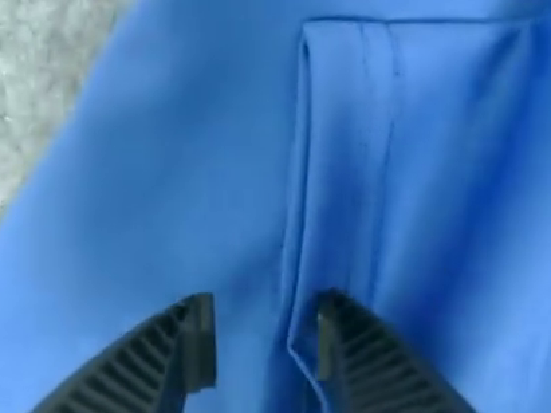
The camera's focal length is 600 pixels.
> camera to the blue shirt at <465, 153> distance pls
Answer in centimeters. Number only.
12.9
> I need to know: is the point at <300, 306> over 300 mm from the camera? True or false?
false
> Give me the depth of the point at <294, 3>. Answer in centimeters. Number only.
12.6
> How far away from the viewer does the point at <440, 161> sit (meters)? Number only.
0.128
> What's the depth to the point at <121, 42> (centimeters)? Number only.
13.5
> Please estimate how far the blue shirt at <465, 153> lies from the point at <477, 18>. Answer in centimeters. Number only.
2.7
